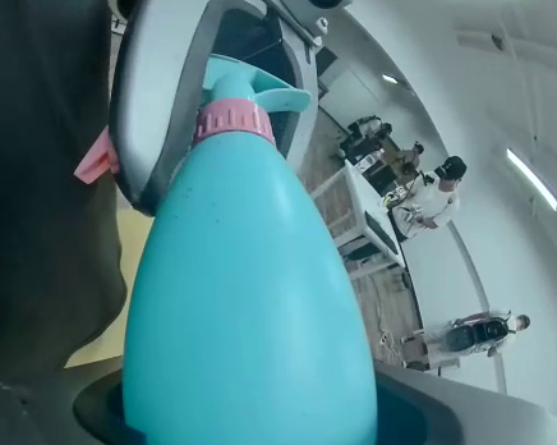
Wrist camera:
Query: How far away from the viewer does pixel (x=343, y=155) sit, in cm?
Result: 509.2 centimetres
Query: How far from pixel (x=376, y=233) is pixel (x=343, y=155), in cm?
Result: 427.1 centimetres
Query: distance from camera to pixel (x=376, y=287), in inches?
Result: 118.2 inches
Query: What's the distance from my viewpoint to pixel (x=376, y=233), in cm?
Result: 138.6 centimetres
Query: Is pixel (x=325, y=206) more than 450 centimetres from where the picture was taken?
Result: no
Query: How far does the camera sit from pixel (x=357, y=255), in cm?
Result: 253.6 centimetres
